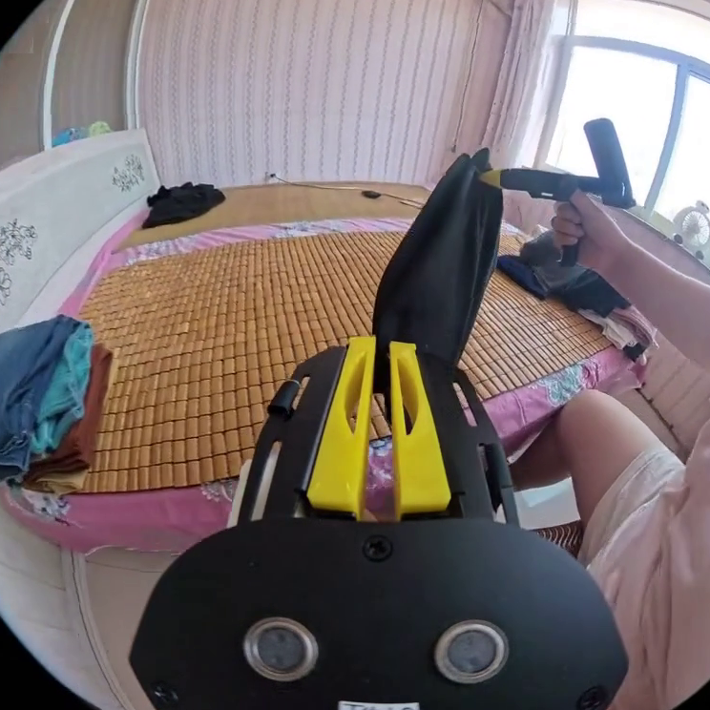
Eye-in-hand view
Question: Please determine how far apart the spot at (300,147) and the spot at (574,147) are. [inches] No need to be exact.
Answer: 82in

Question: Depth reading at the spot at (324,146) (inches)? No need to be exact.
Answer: 62in

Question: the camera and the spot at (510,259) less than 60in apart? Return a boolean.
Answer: true

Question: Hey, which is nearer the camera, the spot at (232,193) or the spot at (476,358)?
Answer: the spot at (476,358)

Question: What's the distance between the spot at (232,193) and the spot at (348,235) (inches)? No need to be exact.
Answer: 42in

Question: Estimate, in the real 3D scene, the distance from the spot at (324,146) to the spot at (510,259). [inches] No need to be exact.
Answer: 62in

